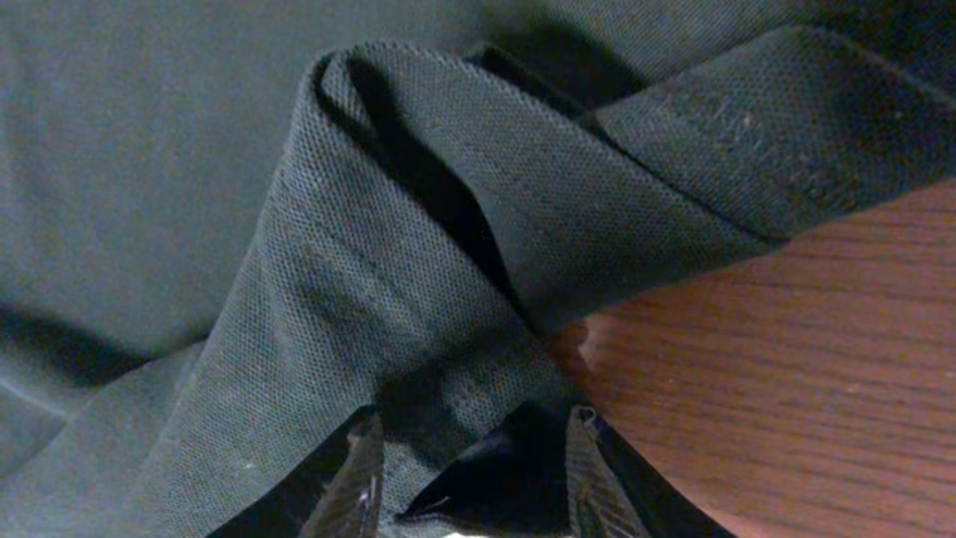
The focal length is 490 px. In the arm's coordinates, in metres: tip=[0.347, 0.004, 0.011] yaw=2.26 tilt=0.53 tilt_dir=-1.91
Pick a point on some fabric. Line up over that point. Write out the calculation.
Fabric: at (553, 151)
Going straight down, the gripper lands at: (477, 439)
Error right in the picture ≈ 0.017 m
Error up in the picture ≈ 0.054 m
Picture right, in the arm's axes = (cos(yaw), sin(yaw)) = (cos(2.26), sin(2.26)) = (-0.636, 0.772)
Picture up, in the arm's axes = (-sin(yaw), cos(yaw)) = (-0.772, -0.636)
Move = error right × picture right + error up × picture up = 0.017 × (-0.636, 0.772) + 0.054 × (-0.772, -0.636) = (-0.053, -0.021) m
Target = tip + move = (0.347, 0.004) + (-0.053, -0.021) = (0.294, -0.017) m
Length of the move = √((-0.053)² + (-0.021)²) = 0.057 m
Lined up to begin with (within 0.02 m)? 0.057 ≥ 0.02, so no
